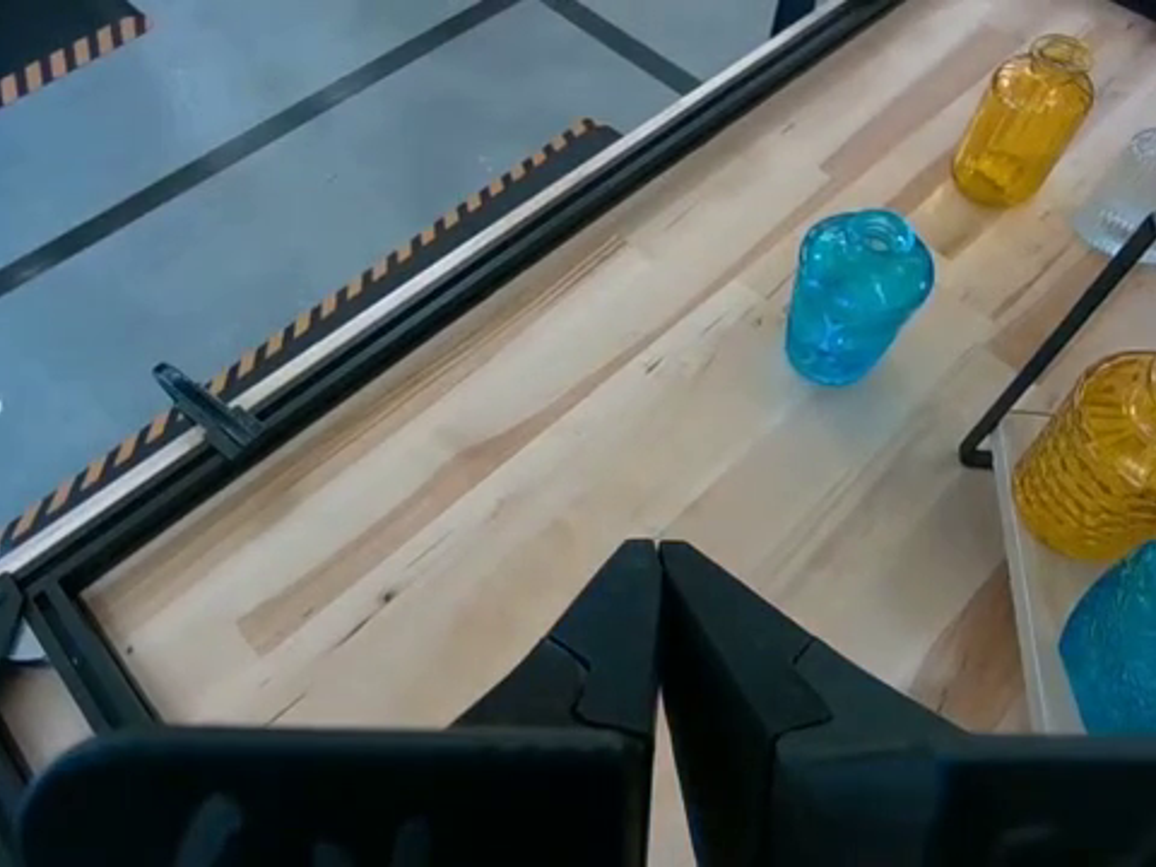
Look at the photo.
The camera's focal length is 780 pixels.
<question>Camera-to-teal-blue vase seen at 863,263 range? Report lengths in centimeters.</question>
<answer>38.8</answer>
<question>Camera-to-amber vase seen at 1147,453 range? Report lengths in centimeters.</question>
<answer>29.5</answer>
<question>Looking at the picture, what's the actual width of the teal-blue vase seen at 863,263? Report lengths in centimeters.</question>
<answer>6.1</answer>
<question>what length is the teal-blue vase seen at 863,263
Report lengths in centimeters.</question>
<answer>9.8</answer>
